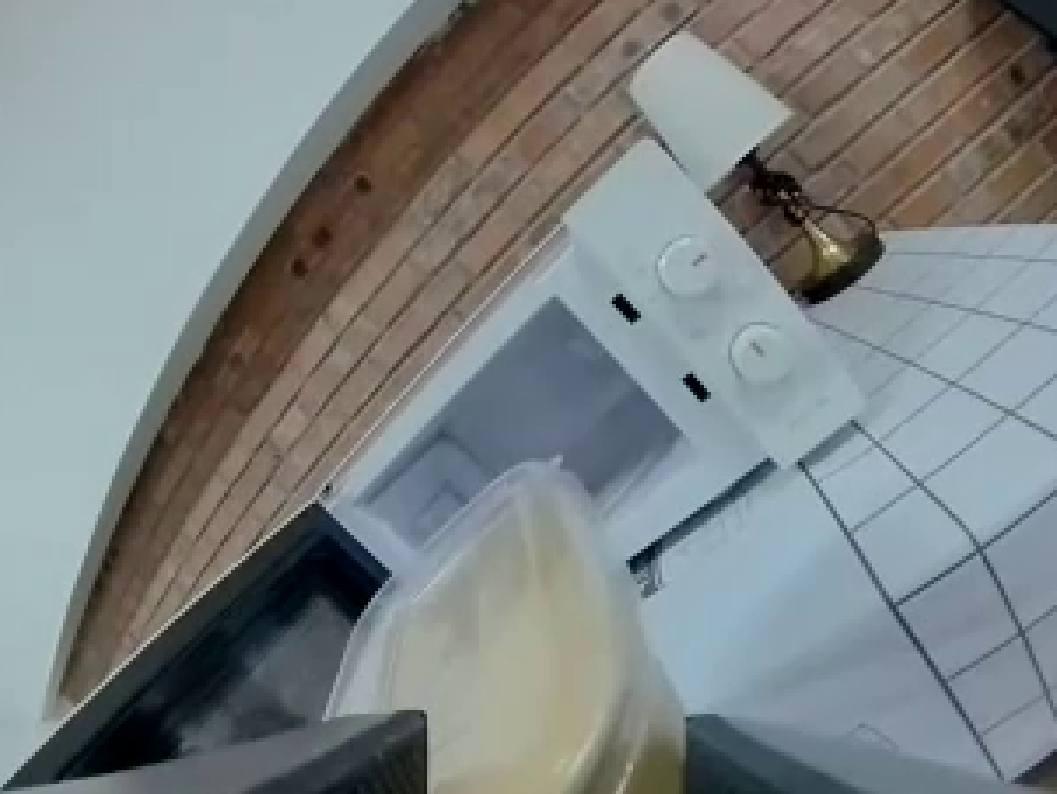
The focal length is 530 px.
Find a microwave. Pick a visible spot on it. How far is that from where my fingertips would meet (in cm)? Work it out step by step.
Where the fingertips would meet: pixel (513, 717), depth ~ 10.7 cm
Microwave: pixel (642, 358), depth ~ 39.3 cm
Ahead = object depth - fingertip depth = 39.3 - 10.7 = 28.6 cm
Right of the fingertips ~ 8.0 cm
Down from the fingertips ~ -13.8 cm
Distance = sqrt(ahead**2 + right**2 + down**2) = sqrt(28.6**2 + 8.0**2 + (-13.8)**2) = 32.7 cm
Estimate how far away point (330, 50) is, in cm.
60.9
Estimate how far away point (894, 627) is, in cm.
23.6
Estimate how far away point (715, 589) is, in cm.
36.0
